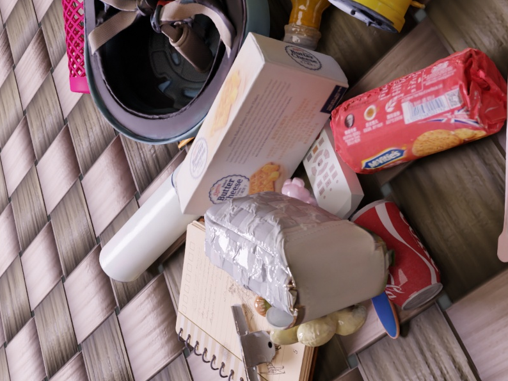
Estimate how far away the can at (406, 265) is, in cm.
55.2
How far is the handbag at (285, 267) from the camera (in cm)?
54.7
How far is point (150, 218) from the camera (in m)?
0.749
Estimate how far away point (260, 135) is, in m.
0.601
